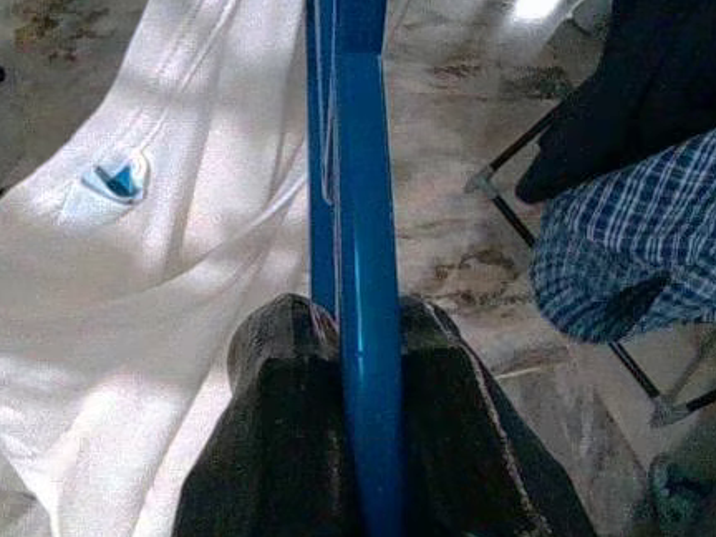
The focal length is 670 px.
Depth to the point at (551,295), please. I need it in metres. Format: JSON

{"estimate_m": 0.692}

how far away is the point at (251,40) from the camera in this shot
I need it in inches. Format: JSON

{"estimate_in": 6.4}

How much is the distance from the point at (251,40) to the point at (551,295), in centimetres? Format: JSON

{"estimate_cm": 57.8}

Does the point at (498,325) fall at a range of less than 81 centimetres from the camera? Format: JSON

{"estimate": false}

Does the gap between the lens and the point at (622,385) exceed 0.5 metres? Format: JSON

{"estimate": true}

